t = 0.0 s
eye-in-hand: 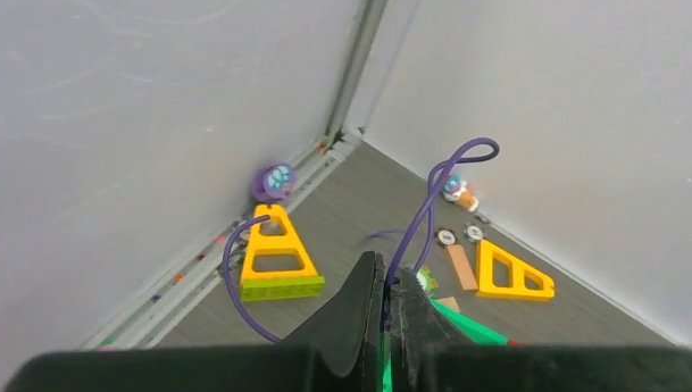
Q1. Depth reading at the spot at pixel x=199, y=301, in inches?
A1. 22.6 inches

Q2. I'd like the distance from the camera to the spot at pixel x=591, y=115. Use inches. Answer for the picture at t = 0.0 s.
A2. 24.7 inches

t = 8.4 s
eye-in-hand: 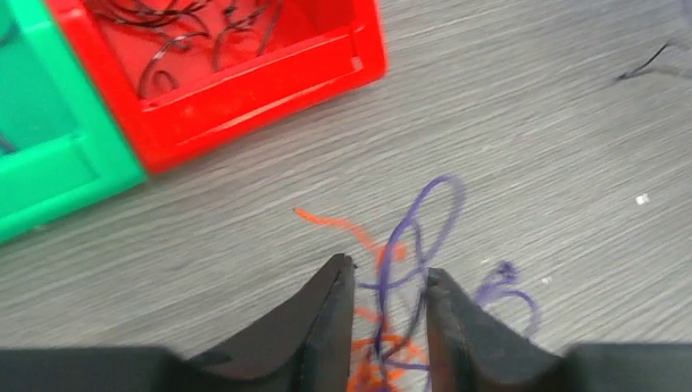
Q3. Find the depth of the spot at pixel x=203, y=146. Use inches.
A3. 8.6 inches

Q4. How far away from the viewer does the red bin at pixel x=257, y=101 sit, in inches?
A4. 8.7 inches

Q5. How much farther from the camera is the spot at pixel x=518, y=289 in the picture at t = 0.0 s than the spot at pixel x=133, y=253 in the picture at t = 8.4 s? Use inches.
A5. 17.9 inches

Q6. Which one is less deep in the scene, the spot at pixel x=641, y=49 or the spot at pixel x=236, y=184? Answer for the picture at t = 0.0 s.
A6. the spot at pixel x=641, y=49

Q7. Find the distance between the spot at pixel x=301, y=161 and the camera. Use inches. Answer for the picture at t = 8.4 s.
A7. 10.0 inches

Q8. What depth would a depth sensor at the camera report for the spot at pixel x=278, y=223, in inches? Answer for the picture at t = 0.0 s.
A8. 26.0 inches

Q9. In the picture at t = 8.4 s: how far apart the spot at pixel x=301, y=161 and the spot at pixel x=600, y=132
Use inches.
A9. 6.9 inches

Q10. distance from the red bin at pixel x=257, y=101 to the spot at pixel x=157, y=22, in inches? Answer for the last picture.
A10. 3.4 inches

